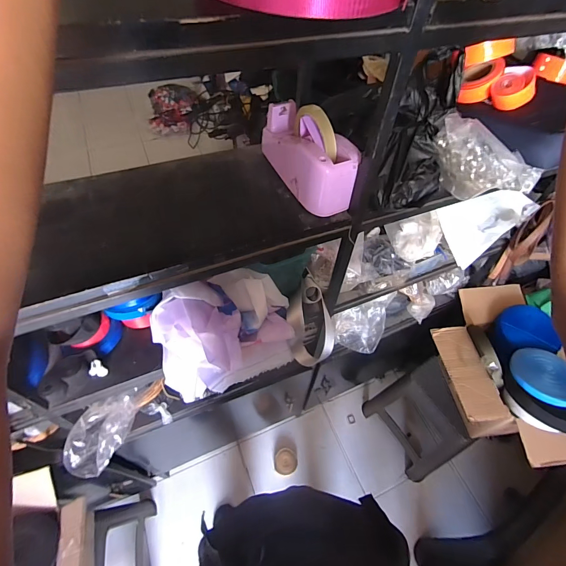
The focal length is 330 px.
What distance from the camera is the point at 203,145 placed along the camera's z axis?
2.373 metres

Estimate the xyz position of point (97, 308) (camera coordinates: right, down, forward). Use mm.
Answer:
(-241, 32, 442)

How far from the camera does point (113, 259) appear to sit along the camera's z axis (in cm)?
45.1

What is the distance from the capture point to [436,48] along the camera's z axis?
43.4 cm

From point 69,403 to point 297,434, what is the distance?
101.4 centimetres

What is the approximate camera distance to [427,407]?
3.689ft

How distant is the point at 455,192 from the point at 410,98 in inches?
7.03

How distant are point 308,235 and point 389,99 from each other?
0.676 ft

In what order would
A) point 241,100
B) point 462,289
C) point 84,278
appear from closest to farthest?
point 84,278 → point 462,289 → point 241,100

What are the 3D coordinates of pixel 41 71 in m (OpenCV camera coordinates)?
(-0.112, -0.098, 0.155)

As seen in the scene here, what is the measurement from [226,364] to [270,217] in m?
0.253

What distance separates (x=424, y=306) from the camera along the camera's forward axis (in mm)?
1039

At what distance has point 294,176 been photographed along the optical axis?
1.670ft

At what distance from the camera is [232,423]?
143.9 cm

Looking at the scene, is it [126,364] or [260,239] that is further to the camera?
[126,364]

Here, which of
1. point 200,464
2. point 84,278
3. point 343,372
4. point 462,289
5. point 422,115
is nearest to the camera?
point 84,278

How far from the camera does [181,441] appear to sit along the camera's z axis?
1363mm

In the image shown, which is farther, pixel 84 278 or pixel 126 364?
pixel 126 364

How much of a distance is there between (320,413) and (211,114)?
6.382 feet

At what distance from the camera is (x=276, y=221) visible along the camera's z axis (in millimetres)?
502

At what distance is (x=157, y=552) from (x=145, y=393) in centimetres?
84.7

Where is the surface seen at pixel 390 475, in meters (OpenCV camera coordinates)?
(0.444, 0.791, 1.378)

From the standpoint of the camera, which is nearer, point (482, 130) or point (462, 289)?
point (482, 130)
